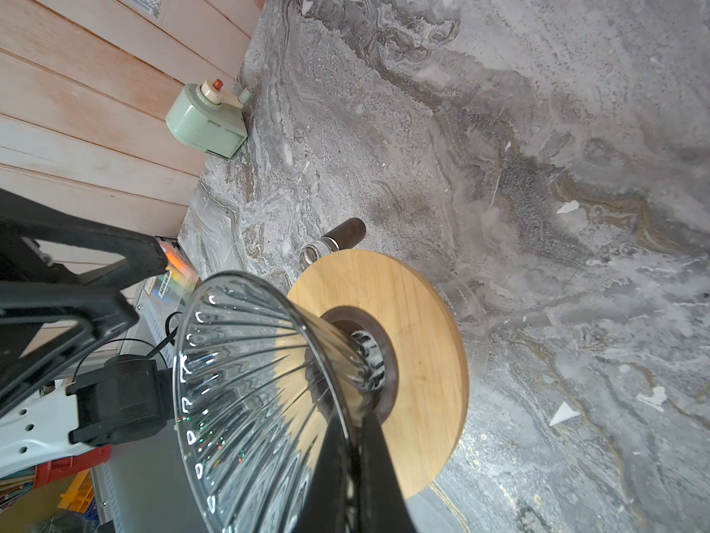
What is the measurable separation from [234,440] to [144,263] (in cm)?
8.7

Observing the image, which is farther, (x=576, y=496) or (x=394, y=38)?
(x=394, y=38)

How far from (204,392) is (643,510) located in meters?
0.259

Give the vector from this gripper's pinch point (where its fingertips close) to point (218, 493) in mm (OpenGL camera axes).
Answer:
(-58, -44, -36)

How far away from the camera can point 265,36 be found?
42.7cm

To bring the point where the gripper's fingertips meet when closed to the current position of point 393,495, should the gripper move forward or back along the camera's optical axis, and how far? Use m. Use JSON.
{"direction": "back", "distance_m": 0.030}

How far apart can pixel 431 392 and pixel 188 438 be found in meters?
0.116

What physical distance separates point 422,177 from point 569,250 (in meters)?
0.128

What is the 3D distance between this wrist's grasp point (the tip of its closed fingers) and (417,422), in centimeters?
5.3

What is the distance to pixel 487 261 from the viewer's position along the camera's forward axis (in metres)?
0.237

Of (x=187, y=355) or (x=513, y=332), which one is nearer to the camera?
(x=187, y=355)

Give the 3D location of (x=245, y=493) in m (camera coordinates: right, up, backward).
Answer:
(-0.048, -0.093, -0.131)

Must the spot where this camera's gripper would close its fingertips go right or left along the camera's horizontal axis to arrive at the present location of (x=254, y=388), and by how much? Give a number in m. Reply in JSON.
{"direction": "left", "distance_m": 0.049}

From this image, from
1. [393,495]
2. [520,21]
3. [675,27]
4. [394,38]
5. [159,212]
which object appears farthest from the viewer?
[159,212]

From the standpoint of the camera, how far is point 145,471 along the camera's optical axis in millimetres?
551

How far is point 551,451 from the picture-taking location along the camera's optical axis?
20.7 centimetres

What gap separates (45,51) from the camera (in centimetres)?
37.9

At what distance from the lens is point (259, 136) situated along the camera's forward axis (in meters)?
0.421

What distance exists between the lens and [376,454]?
2.98 inches

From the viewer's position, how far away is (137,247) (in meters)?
0.123

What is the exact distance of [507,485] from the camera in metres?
0.220

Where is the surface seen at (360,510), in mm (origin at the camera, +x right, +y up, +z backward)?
(1, -47, -62)

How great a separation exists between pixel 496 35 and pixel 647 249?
0.189m

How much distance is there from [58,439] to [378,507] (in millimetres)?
394

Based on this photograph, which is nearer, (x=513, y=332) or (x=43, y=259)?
(x=43, y=259)

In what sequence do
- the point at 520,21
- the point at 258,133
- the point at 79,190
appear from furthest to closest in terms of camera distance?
the point at 79,190 → the point at 258,133 → the point at 520,21

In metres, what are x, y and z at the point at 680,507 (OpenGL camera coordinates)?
(0.184, -0.127, -0.172)
